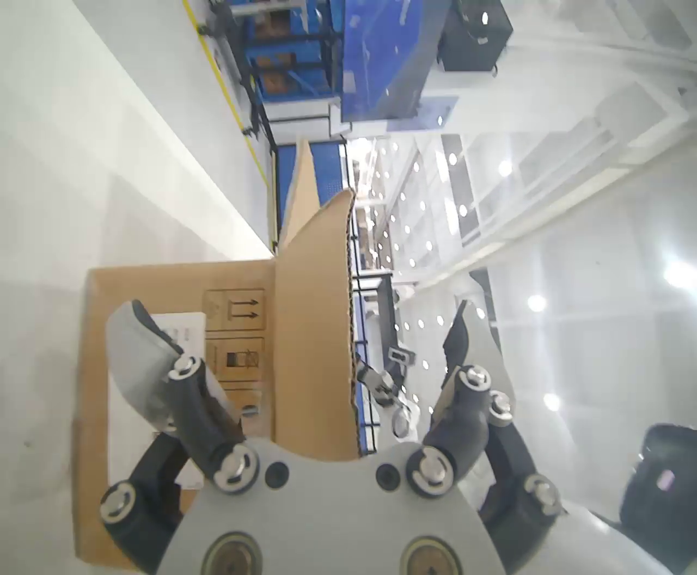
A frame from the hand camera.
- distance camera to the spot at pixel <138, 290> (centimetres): 19.8
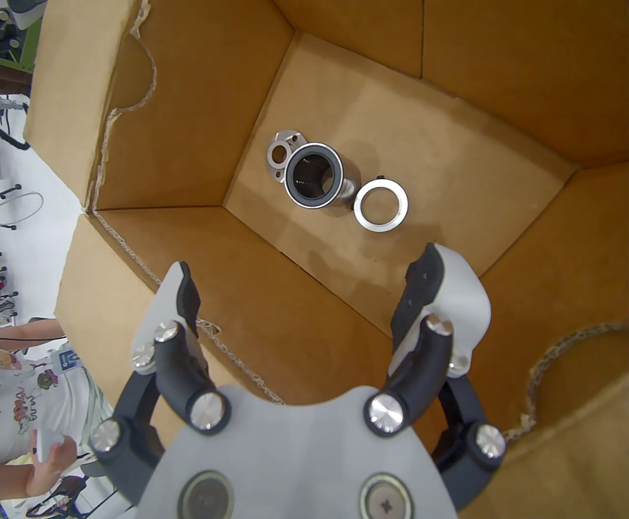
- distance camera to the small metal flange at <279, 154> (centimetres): 25.6
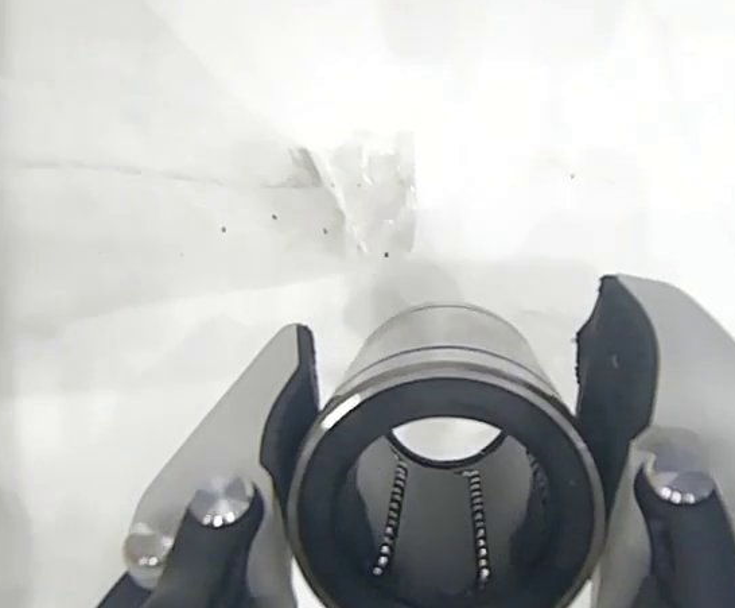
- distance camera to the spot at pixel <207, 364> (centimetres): 21.6
